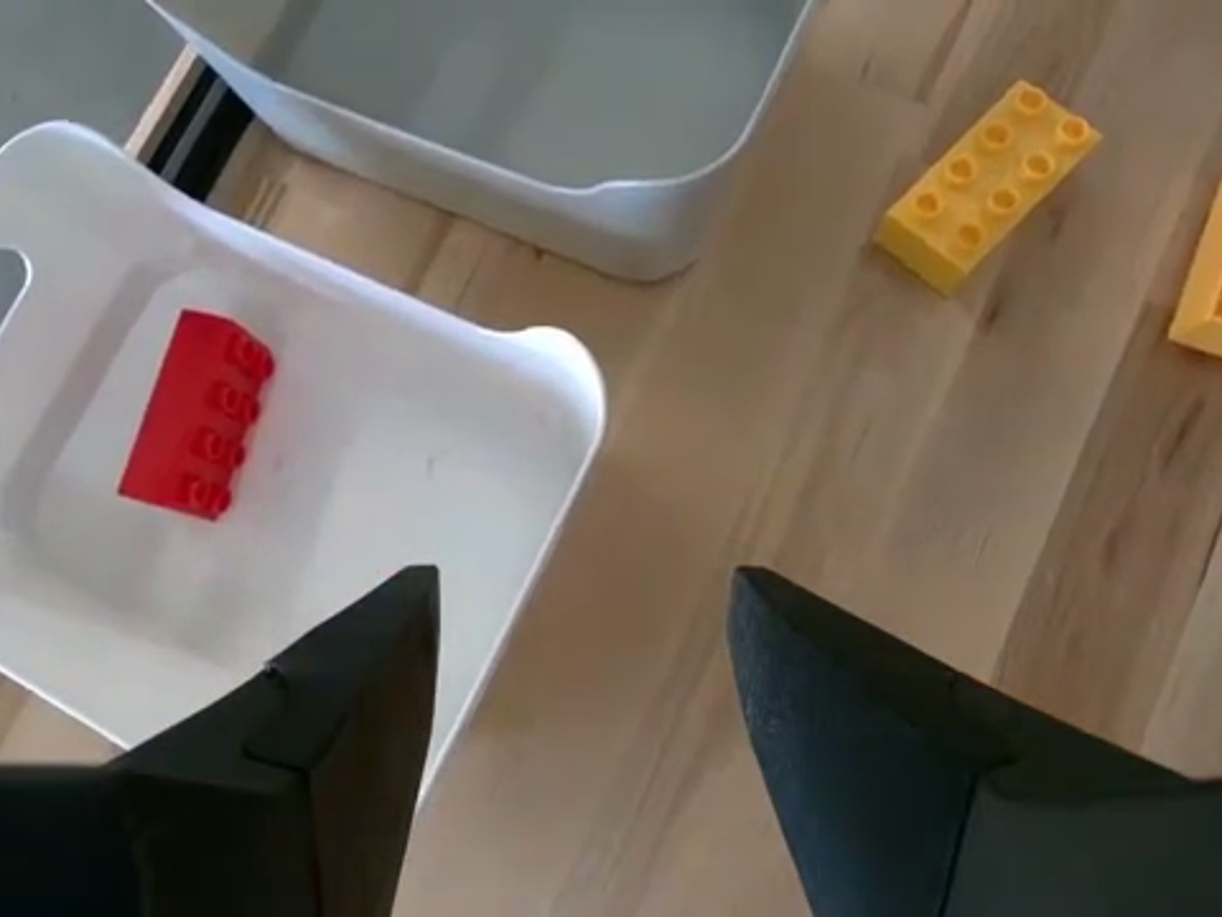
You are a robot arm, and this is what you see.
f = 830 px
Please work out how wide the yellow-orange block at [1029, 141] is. Approximately 0.030 m.
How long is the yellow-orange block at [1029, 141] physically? Approximately 0.066 m.
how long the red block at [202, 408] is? Approximately 0.063 m.
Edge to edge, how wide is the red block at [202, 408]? Approximately 0.033 m.
